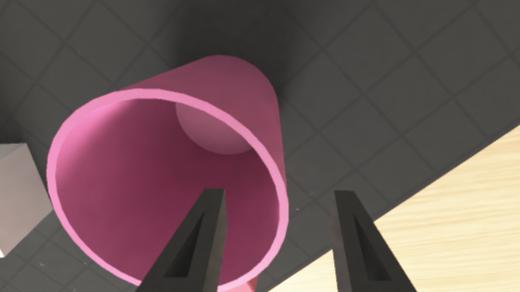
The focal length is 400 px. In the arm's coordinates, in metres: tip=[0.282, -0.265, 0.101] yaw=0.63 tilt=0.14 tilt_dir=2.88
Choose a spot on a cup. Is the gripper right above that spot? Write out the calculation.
Cup: at (167, 162)
Where the gripper would land: (302, 70)
Error right in the image ~ -0.066 m
Error up in the image ~ -0.042 m
Image right, in the arm's axes = (cos(yaw), sin(yaw)) = (cos(0.63), sin(0.63)) = (0.808, 0.589)
Image up, in the arm's axes = (-sin(yaw), cos(yaw)) = (-0.589, 0.808)
Move = error right * image right + error up * image up = -0.066 * (0.808, 0.589) + (-0.042) * (-0.589, 0.808) = (-0.029, -0.073) m
Goal = tip + move = (0.282, -0.265) + (-0.029, -0.073) = (0.253, -0.338) m
Length of the move = sqrt((-0.029)**2 + (-0.073)**2) = 0.079 m
Lined up (within 0.02 m)? 0.079 >= 0.02, so no
